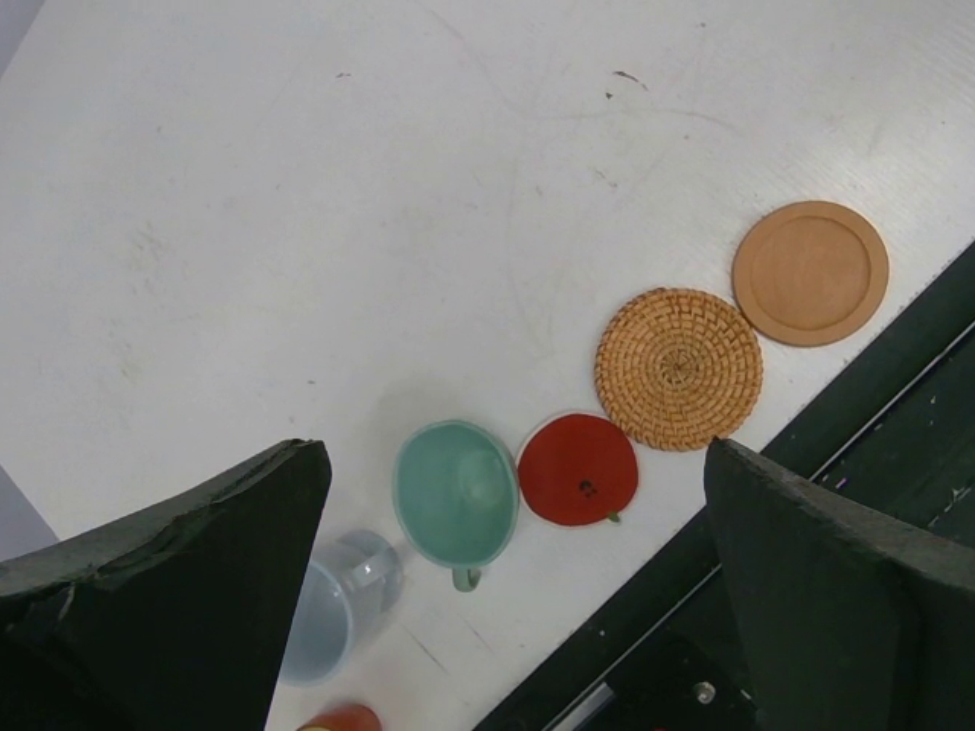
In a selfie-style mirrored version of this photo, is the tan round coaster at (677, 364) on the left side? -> yes
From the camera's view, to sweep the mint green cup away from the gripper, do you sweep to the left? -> yes
